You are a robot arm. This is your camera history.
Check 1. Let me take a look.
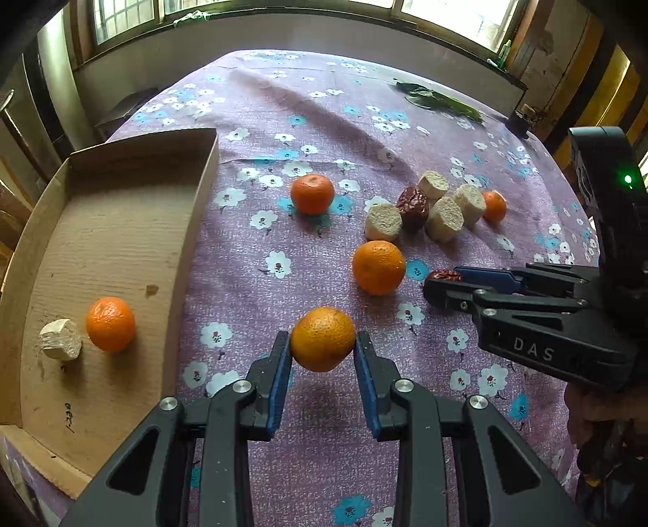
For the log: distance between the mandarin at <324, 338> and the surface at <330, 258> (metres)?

It's about 0.084 m.

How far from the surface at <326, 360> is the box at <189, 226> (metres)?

approx 0.117 m

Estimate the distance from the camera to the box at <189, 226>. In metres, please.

It's 0.142 m away.

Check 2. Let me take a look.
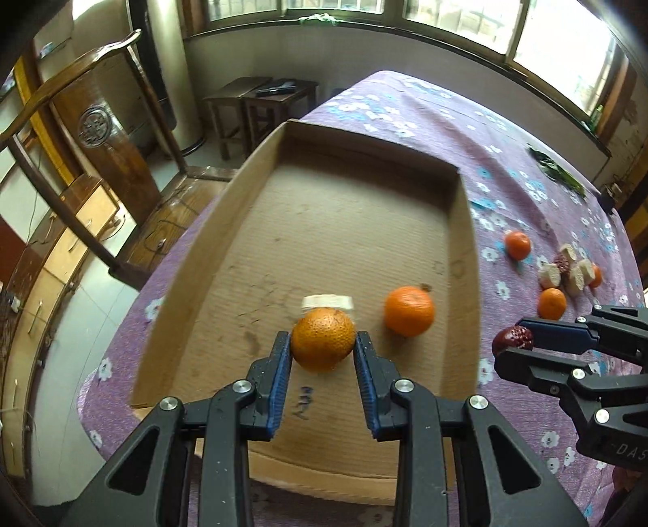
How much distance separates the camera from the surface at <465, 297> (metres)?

Roughly 0.176 m.

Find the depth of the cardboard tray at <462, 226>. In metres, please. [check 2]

Roughly 0.211 m from the viewpoint.

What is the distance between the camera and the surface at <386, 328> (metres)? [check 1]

The camera is 0.160 m from the surface at <386, 328>.

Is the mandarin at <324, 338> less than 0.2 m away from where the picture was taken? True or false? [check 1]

true

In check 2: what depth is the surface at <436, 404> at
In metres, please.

0.066 m or so.

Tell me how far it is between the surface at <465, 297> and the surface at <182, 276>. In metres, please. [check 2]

I'd say 0.212 m.

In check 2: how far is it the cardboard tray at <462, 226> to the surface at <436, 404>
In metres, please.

That's roughly 0.194 m.

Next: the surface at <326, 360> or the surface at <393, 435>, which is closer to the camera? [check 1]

The surface at <393, 435>.

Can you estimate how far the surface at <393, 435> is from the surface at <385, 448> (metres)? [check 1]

0.083 m

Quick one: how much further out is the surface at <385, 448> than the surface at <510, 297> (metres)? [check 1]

Just about 0.023 m.

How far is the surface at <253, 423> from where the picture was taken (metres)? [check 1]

0.066 m.

